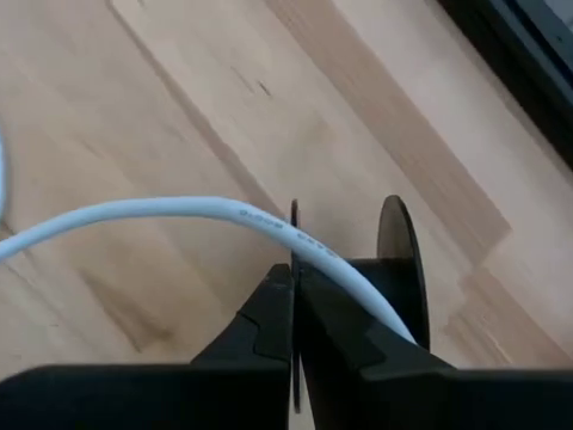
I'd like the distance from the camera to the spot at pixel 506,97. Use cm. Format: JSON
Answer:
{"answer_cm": 20.2}
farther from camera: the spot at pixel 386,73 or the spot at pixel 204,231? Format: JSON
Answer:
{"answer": "spot at pixel 386,73"}
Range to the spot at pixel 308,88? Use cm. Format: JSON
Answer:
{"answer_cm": 17.2}
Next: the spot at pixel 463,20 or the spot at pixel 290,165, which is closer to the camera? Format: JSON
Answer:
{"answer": "spot at pixel 290,165"}
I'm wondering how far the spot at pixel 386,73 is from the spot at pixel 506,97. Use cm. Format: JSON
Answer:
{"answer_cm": 6.7}
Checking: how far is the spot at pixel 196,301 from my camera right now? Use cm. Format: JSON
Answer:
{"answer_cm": 14.7}
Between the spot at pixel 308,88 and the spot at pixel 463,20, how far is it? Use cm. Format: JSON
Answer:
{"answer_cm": 9.4}
